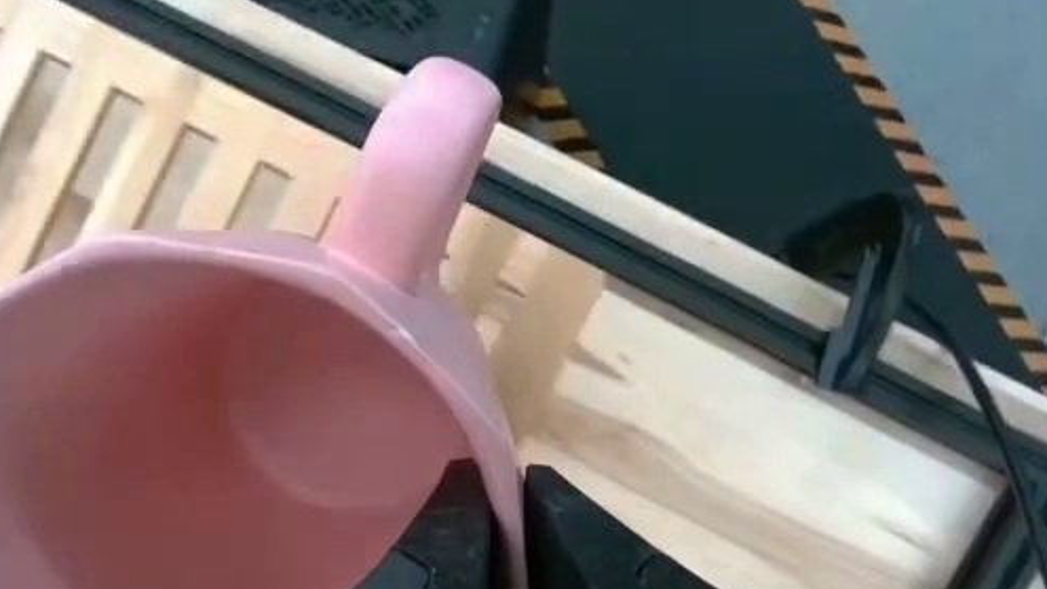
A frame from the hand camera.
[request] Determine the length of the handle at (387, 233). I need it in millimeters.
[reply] Around 36 millimeters long.
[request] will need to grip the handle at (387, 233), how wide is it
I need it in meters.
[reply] Close to 0.018 meters.
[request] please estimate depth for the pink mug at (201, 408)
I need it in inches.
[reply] 5.9 inches from the camera.
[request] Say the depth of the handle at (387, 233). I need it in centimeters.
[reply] Estimated at 10.7 centimeters.
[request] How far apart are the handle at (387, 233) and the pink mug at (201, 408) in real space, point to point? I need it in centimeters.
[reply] The distance is about 6.9 centimeters.
